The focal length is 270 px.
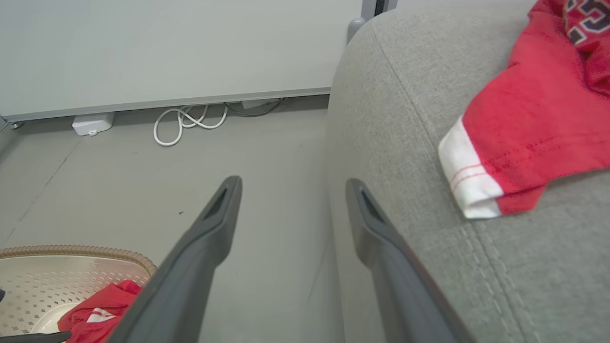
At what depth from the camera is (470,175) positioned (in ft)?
0.387

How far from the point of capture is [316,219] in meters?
0.512

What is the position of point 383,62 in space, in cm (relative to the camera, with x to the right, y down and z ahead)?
(7.0, -9.9, 24.0)

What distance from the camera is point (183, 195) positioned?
21.71 inches

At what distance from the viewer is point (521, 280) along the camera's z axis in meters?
0.101

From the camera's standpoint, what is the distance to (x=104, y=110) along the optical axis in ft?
2.144

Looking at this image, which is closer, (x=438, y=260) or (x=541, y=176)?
(x=541, y=176)

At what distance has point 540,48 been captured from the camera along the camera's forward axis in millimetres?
147

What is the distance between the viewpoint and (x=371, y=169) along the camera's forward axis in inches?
7.88

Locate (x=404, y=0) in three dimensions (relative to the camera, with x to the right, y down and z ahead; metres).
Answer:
(0.205, -0.353, 0.540)

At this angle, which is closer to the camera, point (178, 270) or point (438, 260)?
point (178, 270)

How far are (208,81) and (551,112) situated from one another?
647mm

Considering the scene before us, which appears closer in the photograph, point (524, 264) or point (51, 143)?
point (524, 264)

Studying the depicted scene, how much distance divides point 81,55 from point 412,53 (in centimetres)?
69.0

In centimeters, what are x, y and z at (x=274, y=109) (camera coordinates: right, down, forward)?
(-8.9, -17.7, 75.1)

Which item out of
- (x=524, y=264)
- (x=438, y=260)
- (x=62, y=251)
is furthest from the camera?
(x=62, y=251)

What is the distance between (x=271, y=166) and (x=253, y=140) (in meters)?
0.104

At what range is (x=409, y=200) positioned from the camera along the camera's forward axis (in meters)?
0.154

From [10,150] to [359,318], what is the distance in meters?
0.975

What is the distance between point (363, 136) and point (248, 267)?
1.089 feet

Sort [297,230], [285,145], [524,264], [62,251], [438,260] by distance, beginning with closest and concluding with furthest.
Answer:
[524,264] → [438,260] → [62,251] → [297,230] → [285,145]

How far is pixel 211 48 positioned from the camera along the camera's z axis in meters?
0.573
